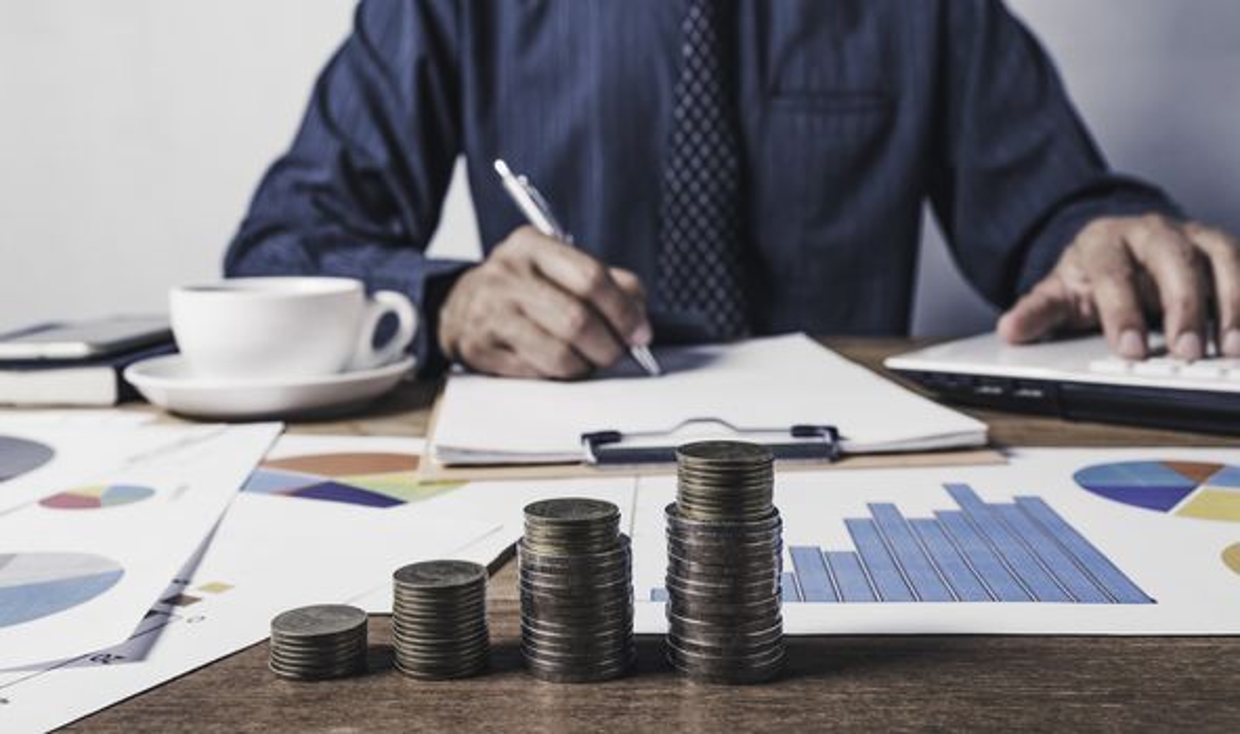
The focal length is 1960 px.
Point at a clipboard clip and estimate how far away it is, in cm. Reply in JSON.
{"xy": [668, 443], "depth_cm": 77.1}
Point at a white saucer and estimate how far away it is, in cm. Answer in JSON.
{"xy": [257, 393], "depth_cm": 85.6}
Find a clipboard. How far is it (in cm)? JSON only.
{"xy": [670, 466], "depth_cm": 76.5}
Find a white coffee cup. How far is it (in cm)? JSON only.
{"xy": [286, 328], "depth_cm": 86.8}
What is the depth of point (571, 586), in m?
0.560
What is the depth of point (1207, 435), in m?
0.818
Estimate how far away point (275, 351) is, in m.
0.874
